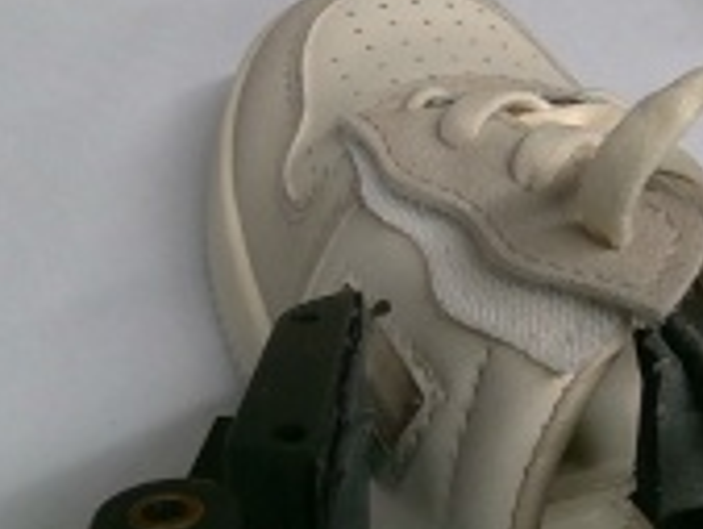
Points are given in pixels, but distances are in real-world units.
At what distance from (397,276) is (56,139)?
96mm

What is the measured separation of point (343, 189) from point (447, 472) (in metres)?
0.047

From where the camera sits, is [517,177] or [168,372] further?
[168,372]

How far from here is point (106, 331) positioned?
15.4cm

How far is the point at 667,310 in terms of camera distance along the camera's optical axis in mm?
91

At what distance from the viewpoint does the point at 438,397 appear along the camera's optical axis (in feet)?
0.303

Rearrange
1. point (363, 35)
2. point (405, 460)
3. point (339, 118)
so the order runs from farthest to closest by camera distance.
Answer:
point (363, 35)
point (339, 118)
point (405, 460)

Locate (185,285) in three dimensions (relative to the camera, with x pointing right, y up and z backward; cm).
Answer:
(-2.9, -0.4, -16.2)

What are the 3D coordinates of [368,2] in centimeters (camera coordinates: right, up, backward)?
(0.4, 4.8, -16.9)

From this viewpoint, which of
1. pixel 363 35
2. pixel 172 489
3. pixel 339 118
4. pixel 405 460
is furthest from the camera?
pixel 363 35

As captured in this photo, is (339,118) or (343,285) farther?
(339,118)

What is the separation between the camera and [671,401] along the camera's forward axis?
87 millimetres

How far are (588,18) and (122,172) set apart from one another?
0.131 meters

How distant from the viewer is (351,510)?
8.0 centimetres

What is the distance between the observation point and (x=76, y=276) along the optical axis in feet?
0.520

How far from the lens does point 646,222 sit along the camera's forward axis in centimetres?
10.2

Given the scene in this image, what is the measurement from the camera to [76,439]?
142mm

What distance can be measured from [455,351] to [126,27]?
0.130 metres

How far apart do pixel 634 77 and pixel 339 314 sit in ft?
0.522

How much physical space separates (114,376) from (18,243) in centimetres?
3.0

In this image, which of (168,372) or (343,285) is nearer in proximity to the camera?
(343,285)

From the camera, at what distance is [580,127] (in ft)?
0.397

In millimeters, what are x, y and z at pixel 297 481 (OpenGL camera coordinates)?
(-4, -18, -73)
